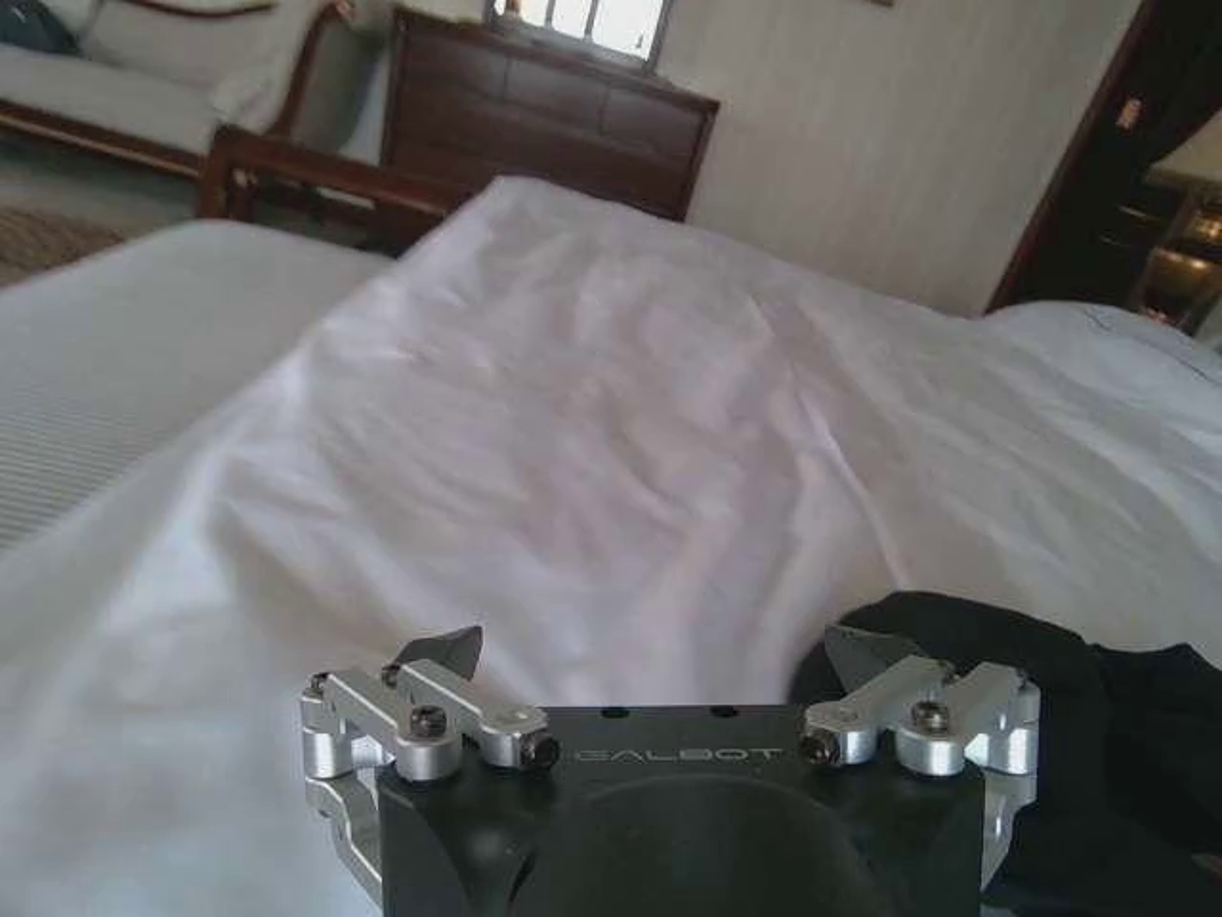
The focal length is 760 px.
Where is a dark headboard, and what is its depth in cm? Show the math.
Pixel: (485, 104)
Opposite edges: (390, 84), (697, 170)
Apparent span = √((697 − 390)² + (170 − 84)²) = 319 px
Physical span ≈ 110.3 cm
Distance = focal length × physical span ÷ apparent span = 760 × 110.3 ÷ 319 = 262.8 cm
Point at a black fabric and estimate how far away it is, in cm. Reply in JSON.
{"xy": [1079, 831], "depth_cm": 25.0}
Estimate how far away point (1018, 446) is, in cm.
74.6
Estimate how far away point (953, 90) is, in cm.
302.2
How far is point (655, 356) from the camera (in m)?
0.688
